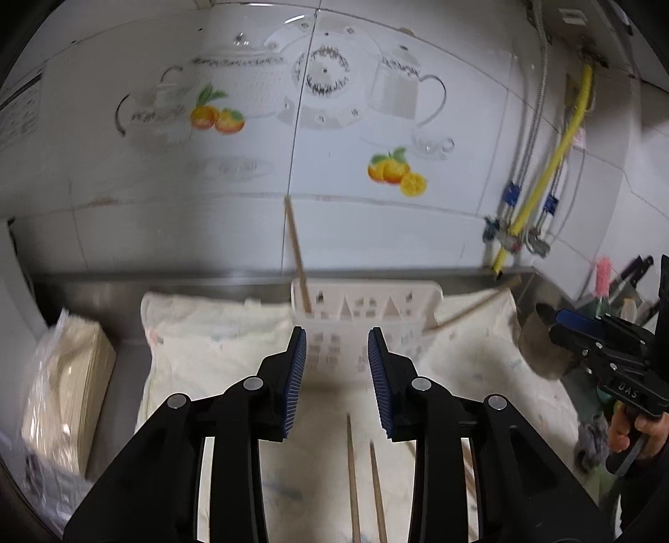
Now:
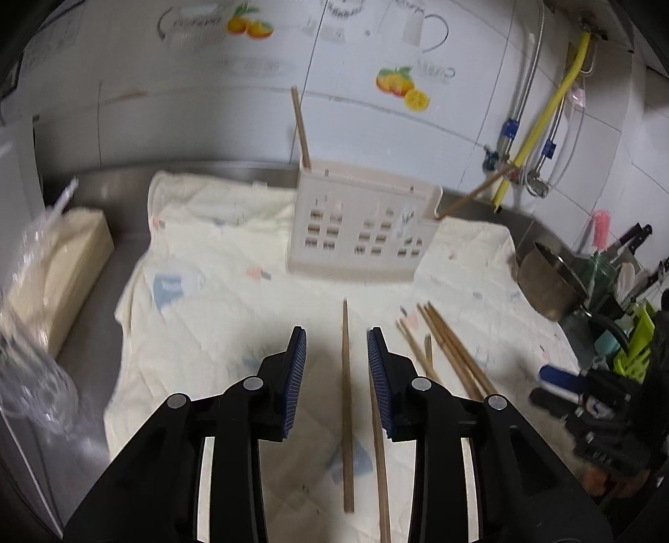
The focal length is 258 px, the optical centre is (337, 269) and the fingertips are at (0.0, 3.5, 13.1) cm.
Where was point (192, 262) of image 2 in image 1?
[197, 382]
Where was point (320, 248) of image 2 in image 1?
[322, 364]
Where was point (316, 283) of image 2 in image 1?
[320, 397]
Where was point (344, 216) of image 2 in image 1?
[343, 335]
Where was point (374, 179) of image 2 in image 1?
[371, 293]
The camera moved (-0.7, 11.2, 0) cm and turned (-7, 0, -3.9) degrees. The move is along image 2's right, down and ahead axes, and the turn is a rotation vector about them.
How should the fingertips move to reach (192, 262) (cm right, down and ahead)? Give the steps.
In image 1: (197, 382)
Lens distortion: too large to triangulate
Depth by eye ≈ 29.6 cm
Right of the camera ≈ -18.6 cm
Down from the camera ≈ -0.9 cm
From the fingertips = (right, down, depth) − fingertips = (-18.6, -0.9, 29.6) − (0.0, 3.5, 13.1) = (-18.6, -4.4, 16.5) cm
Is that point where the fingertips would close? no
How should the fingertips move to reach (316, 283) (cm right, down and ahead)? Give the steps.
In image 1: (320, 397)
Lens distortion: too large to triangulate
Depth by eye ≈ 33.5 cm
Right of the camera = (x − centre x) × depth / focal length = (316 − 337) × 33.5 / 258 = -2.7 cm
Down from the camera = (y − centre y) × depth / focal length = (283 − 269) × 33.5 / 258 = 1.8 cm
From the fingertips = (right, down, depth) − fingertips = (-2.7, 1.8, 33.5) − (0.0, 3.5, 13.1) = (-2.7, -1.7, 20.4) cm
Is that point where the fingertips would close? no
